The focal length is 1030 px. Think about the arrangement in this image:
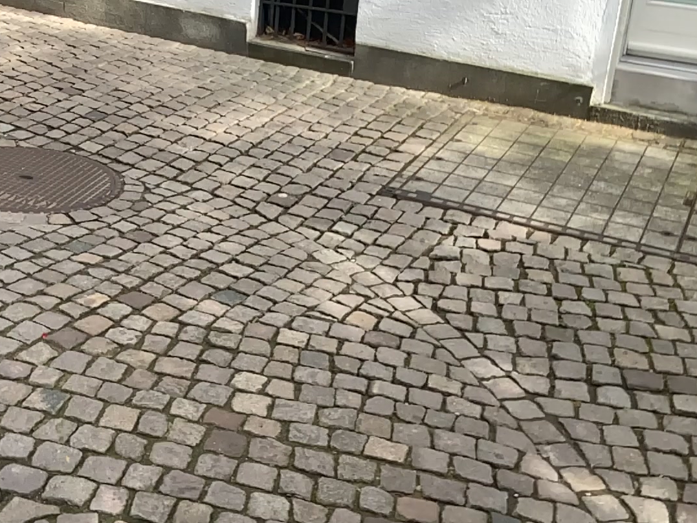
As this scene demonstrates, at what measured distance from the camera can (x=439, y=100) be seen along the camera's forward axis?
5.02m

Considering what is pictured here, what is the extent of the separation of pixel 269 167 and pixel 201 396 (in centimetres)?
176

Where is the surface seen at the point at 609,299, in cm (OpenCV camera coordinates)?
(82, 12, 341)

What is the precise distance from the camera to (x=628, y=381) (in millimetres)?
2962

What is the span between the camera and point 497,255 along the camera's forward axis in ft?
11.9

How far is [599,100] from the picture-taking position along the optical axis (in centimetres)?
496

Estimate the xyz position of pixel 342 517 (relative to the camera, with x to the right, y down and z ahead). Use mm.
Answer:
(-16, 547, 2262)

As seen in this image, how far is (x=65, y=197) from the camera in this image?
3710mm

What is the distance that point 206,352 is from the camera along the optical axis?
2.81m

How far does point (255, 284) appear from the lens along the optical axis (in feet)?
10.7

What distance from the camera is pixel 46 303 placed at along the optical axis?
115 inches

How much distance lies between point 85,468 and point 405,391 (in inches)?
35.2

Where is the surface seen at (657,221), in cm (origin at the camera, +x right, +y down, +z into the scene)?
(114, -15, 397)

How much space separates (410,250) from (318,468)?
135cm

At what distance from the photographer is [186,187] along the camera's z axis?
155 inches
